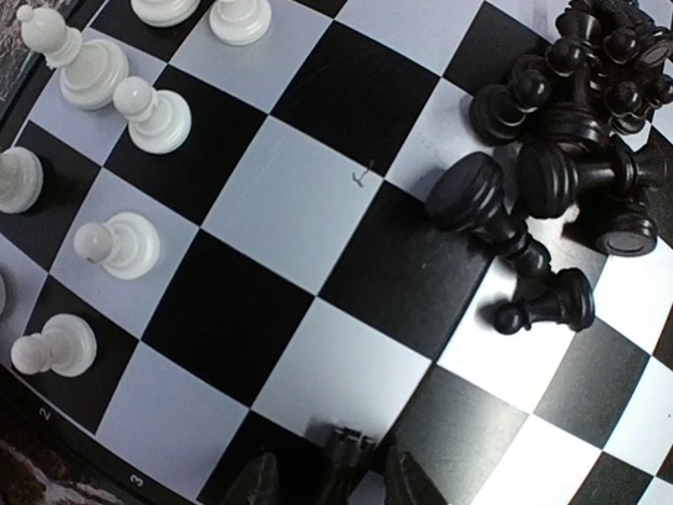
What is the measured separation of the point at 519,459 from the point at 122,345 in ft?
0.352

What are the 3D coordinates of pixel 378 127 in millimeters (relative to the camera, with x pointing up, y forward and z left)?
(30, 99, -10)

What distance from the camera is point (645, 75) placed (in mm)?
87

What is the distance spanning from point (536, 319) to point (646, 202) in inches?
1.74

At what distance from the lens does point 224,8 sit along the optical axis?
88 mm

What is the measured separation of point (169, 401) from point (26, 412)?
4.7 centimetres

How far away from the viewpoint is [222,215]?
0.097 m

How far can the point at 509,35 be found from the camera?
10.3cm

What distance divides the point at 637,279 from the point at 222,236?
0.114 meters

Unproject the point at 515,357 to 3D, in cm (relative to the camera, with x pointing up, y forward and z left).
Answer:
(-2.6, 10.0, -4.5)

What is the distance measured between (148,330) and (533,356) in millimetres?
96

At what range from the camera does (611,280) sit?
0.102 meters

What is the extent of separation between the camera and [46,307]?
94mm

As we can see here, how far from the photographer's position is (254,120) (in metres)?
0.098

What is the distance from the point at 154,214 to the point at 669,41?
6.03 inches

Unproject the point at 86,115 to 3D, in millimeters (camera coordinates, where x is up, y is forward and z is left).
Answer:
(36, 96, 66)

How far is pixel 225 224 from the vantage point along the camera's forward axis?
97mm

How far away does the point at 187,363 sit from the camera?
0.313ft
